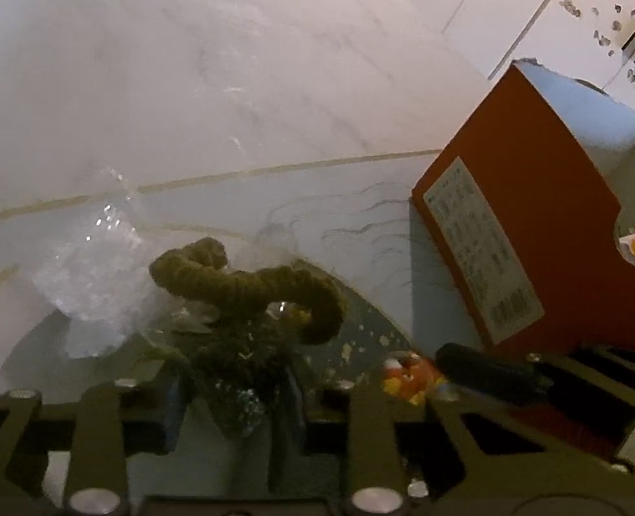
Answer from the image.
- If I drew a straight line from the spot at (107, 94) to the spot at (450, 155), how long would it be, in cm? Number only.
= 19.6
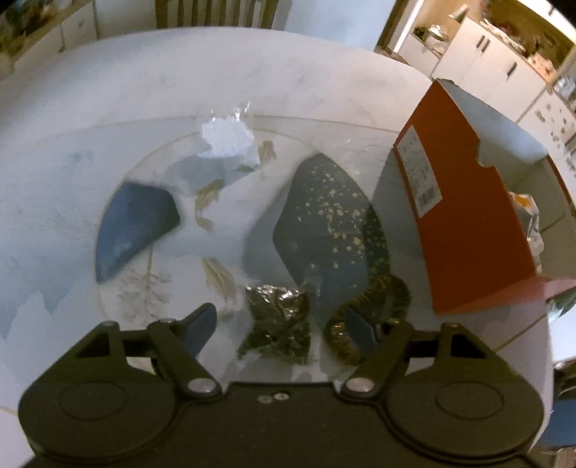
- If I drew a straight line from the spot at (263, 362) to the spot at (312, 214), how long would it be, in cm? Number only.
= 12.1
